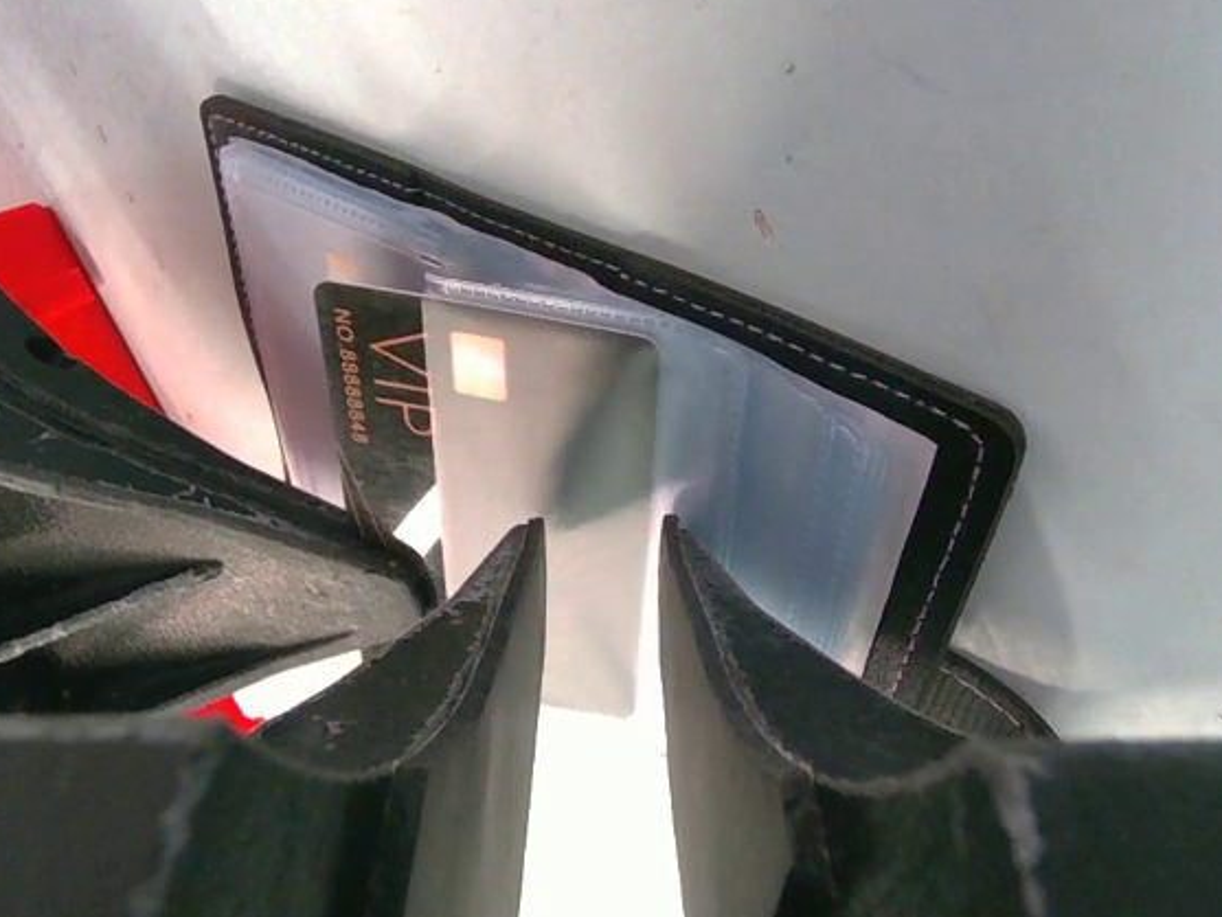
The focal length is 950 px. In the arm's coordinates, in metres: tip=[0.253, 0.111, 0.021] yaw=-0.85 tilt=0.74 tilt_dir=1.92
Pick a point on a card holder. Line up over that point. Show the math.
Card holder: pixel (310, 189)
Going straight down, the gripper lands at: (635, 520)
Error right in the image ≈ -0.065 m
Error up in the image ≈ 0.041 m
Image right, in the arm's axes = (cos(yaw), sin(yaw)) = (cos(-0.85), sin(-0.85)) = (0.660, -0.751)
Image up, in the arm's axes = (-sin(yaw), cos(yaw)) = (0.751, 0.660)
Move = error right × image right + error up × image up = -0.065 × (0.660, -0.751) + 0.041 × (0.751, 0.660) = (-0.012, 0.076) m
New position = tip + move = (0.253, 0.111) + (-0.012, 0.076) = (0.241, 0.187) m
Length of the move = √((-0.012)² + 0.076²) = 0.077 m
Lined up before moving (within 0.02 m)? 0.077 ≥ 0.02, so no
